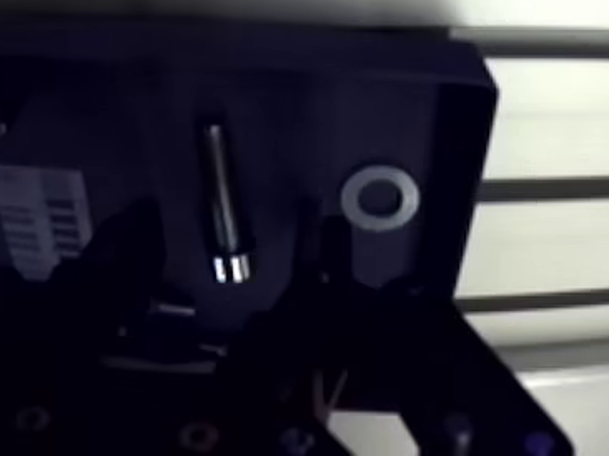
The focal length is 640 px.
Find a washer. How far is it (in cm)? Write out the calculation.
Position in the image: (378, 173)
Endpoints: (340, 198), (418, 198)
Span in pixels = 418 - 340 = 78 px
Physical span: about 2.3 cm
Depth = focal length * physical span / span in pixels = 640 * 2.3 / 78 = 18.9 cm
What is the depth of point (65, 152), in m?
0.186
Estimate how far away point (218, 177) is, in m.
0.180
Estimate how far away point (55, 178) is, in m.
0.191
